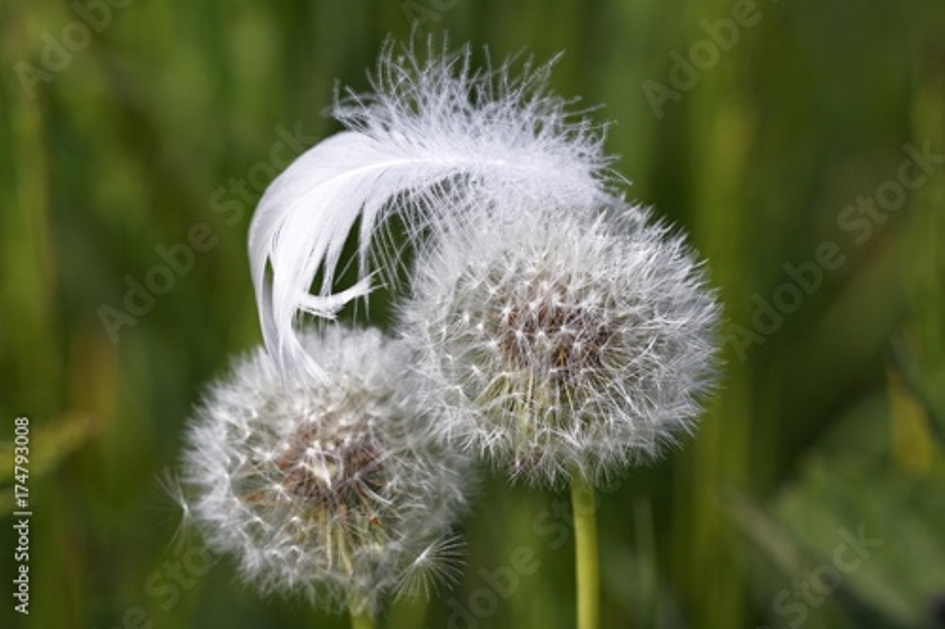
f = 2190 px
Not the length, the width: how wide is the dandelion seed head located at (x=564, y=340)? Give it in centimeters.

Around 4.2 cm.

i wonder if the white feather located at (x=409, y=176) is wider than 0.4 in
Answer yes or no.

Yes.

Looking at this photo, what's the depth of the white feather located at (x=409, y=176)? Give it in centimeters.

Around 29.3 cm.

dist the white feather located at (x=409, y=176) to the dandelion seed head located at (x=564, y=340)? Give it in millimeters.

Around 30 mm.

